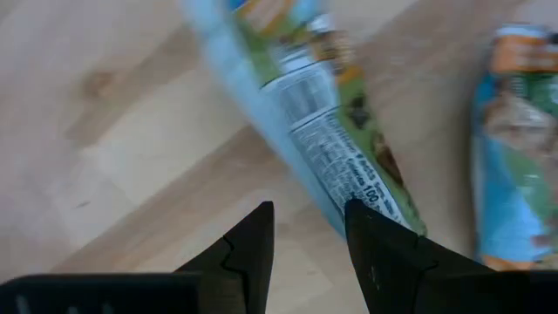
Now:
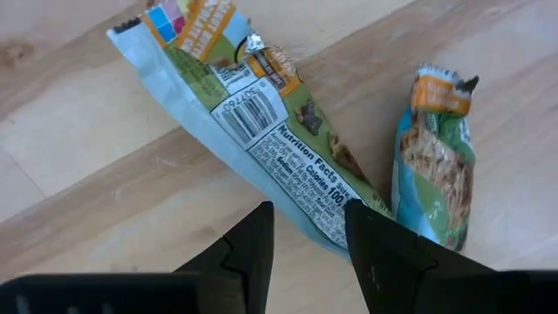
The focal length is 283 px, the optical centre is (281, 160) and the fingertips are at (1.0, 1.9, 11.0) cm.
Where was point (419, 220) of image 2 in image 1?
[510, 197]
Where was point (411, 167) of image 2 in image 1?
[497, 139]
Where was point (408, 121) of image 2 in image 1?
[488, 90]
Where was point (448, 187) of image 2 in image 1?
[545, 158]
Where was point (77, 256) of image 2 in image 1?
[165, 259]
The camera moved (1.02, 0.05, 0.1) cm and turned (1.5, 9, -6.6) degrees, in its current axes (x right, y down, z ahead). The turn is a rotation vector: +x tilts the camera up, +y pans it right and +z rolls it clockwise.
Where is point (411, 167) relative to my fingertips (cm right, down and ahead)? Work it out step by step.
In image 1: (497, 139)
Lens distortion: small
Without the rotation = (497, 139) rotated by (-1.5, -9, 6.6) degrees = (434, 168)
Shift in x = 434 - 411 = 23 px
Pixels from centre = 434 - 281 = 153 px
Depth = (focal length · move right - pixels from centre · move ahead) / shift = (283 · 1.02 - 153 · 0.1) / 23 = (288.66 - 15.3) / 23 = 273.36 / 23 = 11.9 cm
Right of the camera = (x - centre x) · depth / focal length = (411 - 281) · 11.9 / 283 = 5.5 cm
Down from the camera = (y - centre y) · depth / focal length = (167 - 160) · 11.9 / 283 = 0.3 cm
Offset = (right, down, depth) - fingertips = (5.5, 0.3, 11.9) - (1.0, 1.9, 11.0) = (4.5, -1.6, 0.9) cm
Is that point where the fingertips would close? maybe
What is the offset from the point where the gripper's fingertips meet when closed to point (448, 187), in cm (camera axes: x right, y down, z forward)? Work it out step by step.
In image 1: (545, 158)
Lens distortion: small
Without the rotation = (545, 158) rotated by (-1.5, -9, 6.6) degrees = (471, 190)
Shift in x = 471 - 448 = 23 px
Pixels from centre = 471 - 281 = 190 px
Depth = (focal length · move right - pixels from centre · move ahead) / shift = (283 · 1.02 - 190 · 0.1) / 23 = (288.66 - 19) / 23 = 269.66 / 23 = 11.7 cm
Right of the camera = (x - centre x) · depth / focal length = (448 - 281) · 11.7 / 283 = 6.9 cm
Down from the camera = (y - centre y) · depth / focal length = (187 - 160) · 11.7 / 283 = 1.1 cm
Offset = (right, down, depth) - fingertips = (6.9, 1.1, 11.7) - (1.0, 1.9, 11.0) = (5.9, -0.8, 0.7) cm
Is that point where the fingertips would close? no
